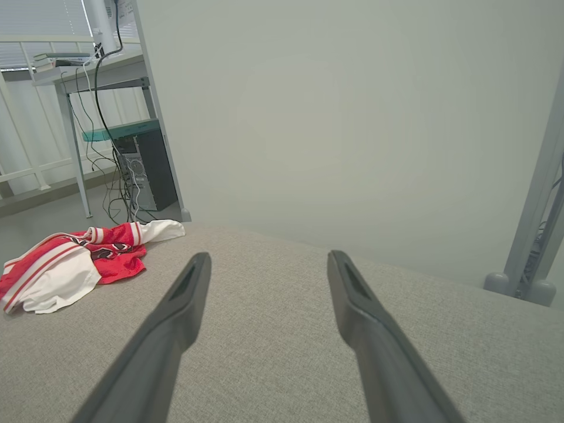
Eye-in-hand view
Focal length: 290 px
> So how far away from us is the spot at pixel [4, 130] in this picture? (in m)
2.07 meters
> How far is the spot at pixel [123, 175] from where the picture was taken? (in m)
1.75 meters
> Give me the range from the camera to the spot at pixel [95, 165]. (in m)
2.73 meters
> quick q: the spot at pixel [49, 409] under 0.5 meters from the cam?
yes
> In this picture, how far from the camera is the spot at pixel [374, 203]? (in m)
0.69 meters
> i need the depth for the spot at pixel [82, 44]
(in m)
2.52 meters
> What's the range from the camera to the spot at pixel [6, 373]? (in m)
0.28 meters
